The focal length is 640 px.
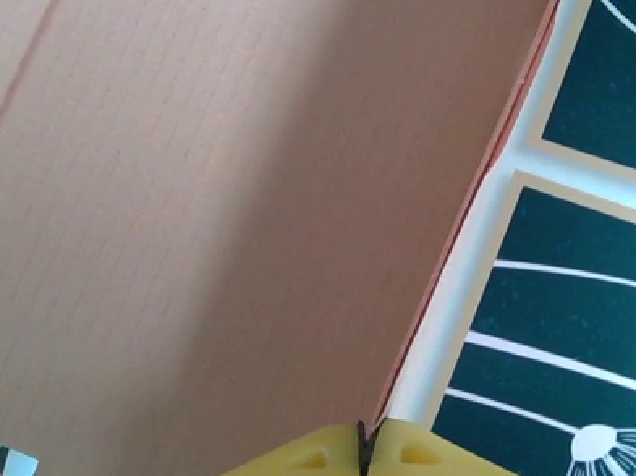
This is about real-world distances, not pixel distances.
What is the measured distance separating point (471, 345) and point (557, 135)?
0.201 meters

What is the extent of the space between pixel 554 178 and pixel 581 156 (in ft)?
0.097

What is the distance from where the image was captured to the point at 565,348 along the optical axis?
554mm

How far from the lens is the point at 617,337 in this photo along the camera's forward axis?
541mm

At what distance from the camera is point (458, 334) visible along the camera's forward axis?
0.579m

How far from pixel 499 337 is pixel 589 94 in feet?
0.739

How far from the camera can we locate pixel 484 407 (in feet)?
1.897

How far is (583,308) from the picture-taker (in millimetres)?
547

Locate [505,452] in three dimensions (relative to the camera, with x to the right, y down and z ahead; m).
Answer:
(0.171, 0.195, 0.577)

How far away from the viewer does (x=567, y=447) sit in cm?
56.1

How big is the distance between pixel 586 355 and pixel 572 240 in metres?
0.102

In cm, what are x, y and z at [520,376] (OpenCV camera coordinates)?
(18.2, 12.4, 56.7)

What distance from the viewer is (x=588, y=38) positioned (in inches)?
20.69

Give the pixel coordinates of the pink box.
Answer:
(188, 154)

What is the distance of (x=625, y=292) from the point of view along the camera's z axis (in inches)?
21.08
